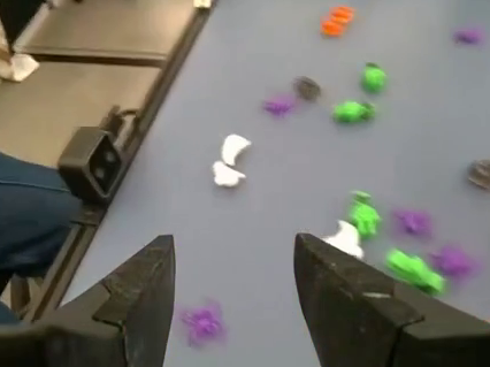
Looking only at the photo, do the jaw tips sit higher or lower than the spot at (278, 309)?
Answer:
Higher
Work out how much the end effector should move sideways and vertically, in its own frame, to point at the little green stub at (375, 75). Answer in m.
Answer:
Right by 0.160 meters and up by 0.037 meters
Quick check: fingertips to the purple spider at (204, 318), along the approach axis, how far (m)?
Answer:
0.107 meters
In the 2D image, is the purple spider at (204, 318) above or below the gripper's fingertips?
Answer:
Below
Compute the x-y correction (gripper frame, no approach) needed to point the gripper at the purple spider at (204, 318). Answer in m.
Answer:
Left by 0.007 meters and down by 0.108 meters
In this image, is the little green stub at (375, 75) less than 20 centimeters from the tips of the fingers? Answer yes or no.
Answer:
No
